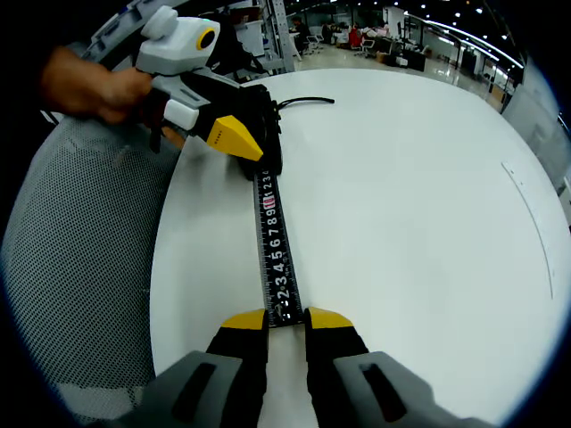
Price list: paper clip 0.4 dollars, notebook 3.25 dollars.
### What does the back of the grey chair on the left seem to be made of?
It seems to be made of mesh fabric.

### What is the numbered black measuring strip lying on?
It is lying on a white table.

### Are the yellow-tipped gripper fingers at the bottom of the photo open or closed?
Slightly open

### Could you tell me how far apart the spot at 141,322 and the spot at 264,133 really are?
238 millimeters

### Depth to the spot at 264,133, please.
155 millimeters

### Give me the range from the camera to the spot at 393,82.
337 millimeters

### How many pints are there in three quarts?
6 pints

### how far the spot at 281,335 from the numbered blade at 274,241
72 millimeters

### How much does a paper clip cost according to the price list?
0.4 dollars

